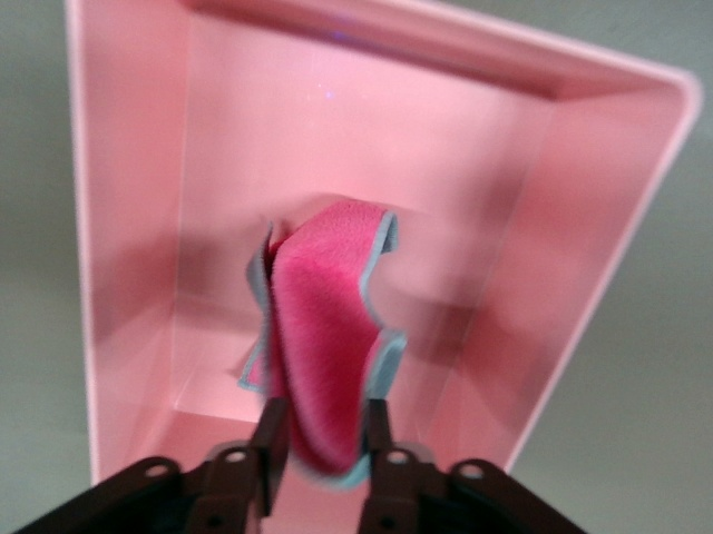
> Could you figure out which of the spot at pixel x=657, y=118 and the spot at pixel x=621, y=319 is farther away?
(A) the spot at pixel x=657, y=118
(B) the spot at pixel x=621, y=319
B
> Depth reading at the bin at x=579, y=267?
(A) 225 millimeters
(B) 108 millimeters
A
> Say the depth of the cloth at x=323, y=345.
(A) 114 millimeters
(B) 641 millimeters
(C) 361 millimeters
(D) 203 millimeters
D
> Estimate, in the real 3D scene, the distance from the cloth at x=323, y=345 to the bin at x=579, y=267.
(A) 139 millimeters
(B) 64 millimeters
A
